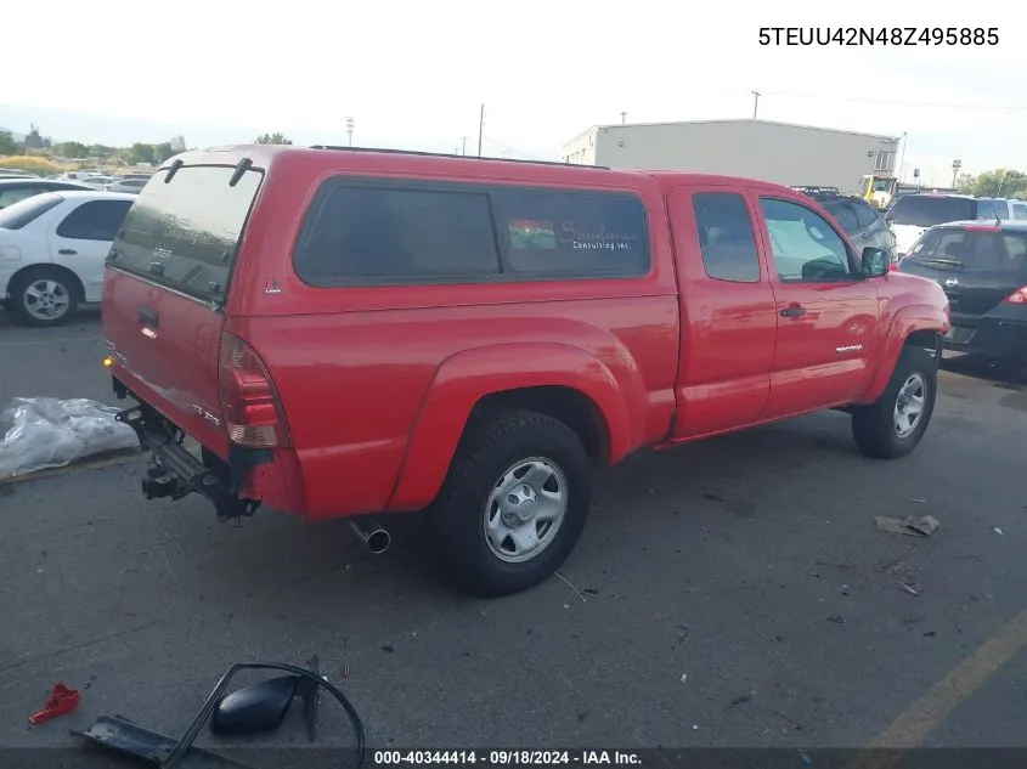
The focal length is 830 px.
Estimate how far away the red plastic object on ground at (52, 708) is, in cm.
295.3
